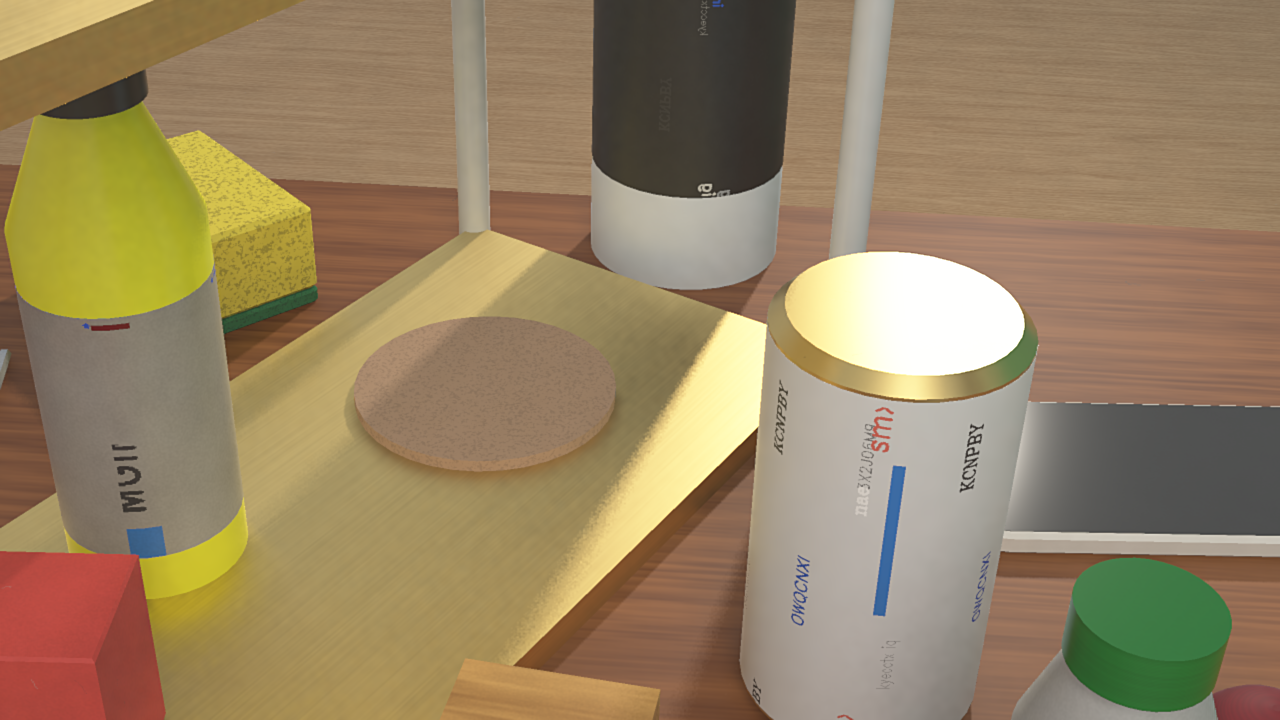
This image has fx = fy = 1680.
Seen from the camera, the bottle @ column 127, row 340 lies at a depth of 434 mm.
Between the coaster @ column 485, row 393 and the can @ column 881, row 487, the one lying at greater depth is the coaster.
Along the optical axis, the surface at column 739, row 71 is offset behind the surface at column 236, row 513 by 122 mm.
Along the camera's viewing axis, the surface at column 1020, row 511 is 530 mm out.
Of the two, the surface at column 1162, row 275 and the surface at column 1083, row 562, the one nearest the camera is the surface at column 1083, row 562.
